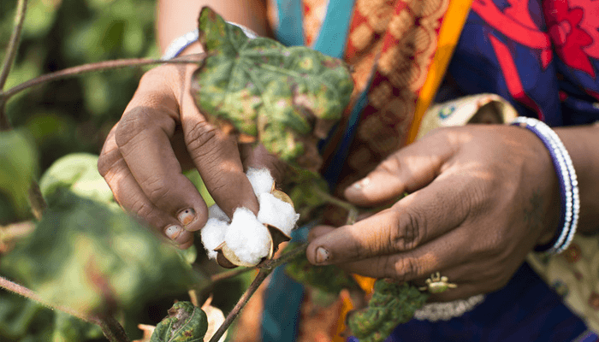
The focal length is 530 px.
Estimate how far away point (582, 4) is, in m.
0.32
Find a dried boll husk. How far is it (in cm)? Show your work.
Position in the image: (273, 242)
Endpoints: (225, 268), (293, 207)
Size in pixels = √((293 - 225)² + (268 - 207)²) = 91 px
True size ≈ 3.7 cm
Depth = focal length × true size / size in pixels = 530 × 3.7 / 91 = 21.5 cm
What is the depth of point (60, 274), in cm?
13.2
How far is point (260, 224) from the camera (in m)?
0.22
